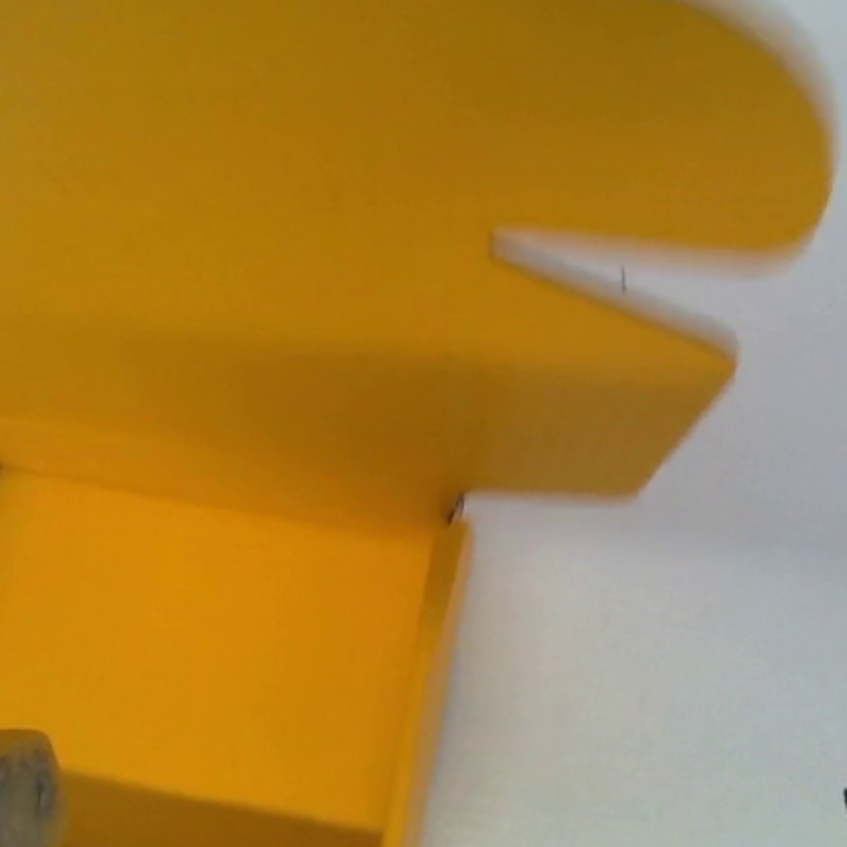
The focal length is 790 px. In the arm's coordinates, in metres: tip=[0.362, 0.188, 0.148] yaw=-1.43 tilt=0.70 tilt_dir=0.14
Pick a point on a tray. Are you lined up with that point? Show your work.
Tray: pixel (183, 639)
Spot straight below the gripper: (455, 718)
Offset right in the image ≈ -0.077 m
Offset up in the image ≈ 0.022 m
Image right, in the arm's axes = (cos(yaw), sin(yaw)) = (cos(-1.43), sin(-1.43)) = (0.140, -0.990)
Image up, in the arm's axes = (-sin(yaw), cos(yaw)) = (0.990, 0.140)
Move = offset right × image right + offset up × image up = -0.077 × (0.140, -0.990) + 0.022 × (0.990, 0.140) = (0.011, 0.079) m
Target = tip + move = (0.362, 0.188) + (0.011, 0.079) = (0.373, 0.267) m
Distance to move = √(0.011² + 0.079²) = 0.080 m
Lined up (within 0.02 m)? 0.080 ≥ 0.02, so no
